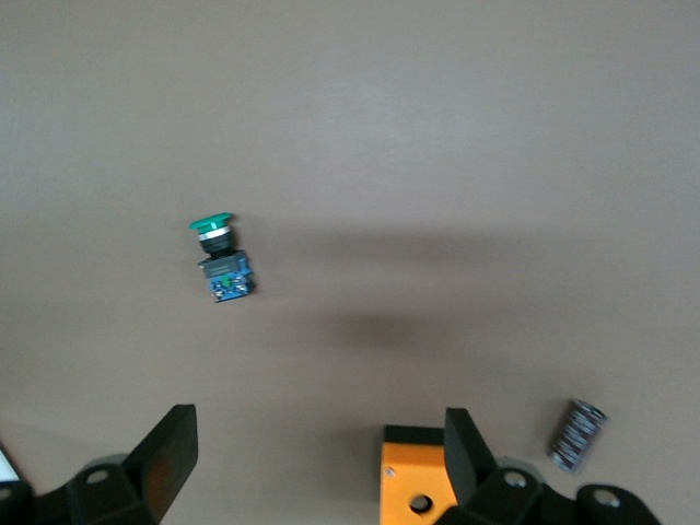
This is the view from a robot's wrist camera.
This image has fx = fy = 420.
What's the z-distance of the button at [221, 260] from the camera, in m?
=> 0.383 m or so.
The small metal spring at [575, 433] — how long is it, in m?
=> Best guess, 0.068 m.
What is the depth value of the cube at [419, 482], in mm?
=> 373 mm.
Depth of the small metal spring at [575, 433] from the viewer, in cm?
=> Maybe 39.2 cm.
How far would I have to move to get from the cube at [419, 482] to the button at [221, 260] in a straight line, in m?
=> 0.266 m or so.
